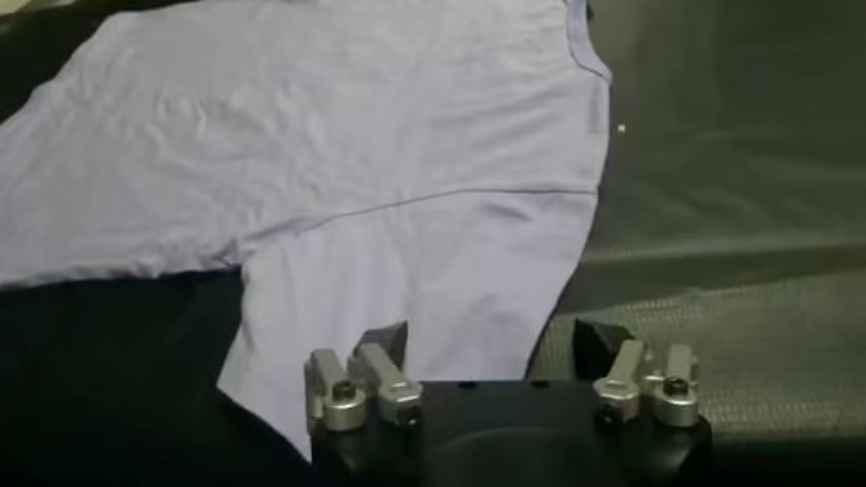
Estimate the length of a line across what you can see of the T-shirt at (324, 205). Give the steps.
Physical span: about 40.2 cm
Edges: (16, 286), (610, 132)
Apparent span = sqrt((610 - 16)^2 + (286 - 132)^2) = 614 px
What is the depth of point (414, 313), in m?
0.260
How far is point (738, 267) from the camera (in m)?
0.247
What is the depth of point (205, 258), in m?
0.309
